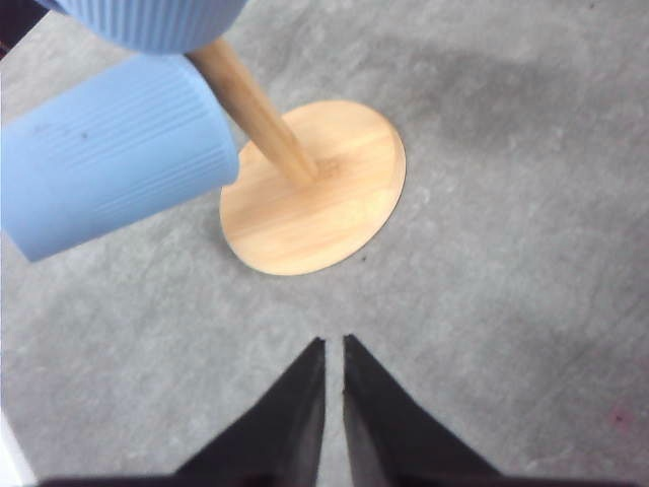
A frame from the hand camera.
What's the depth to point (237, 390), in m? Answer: 0.292
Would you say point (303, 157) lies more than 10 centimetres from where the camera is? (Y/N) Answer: Y
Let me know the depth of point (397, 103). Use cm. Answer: 35.4
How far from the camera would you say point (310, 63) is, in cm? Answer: 41.9
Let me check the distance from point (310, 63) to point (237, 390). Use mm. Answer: 290
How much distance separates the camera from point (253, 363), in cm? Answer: 29.6
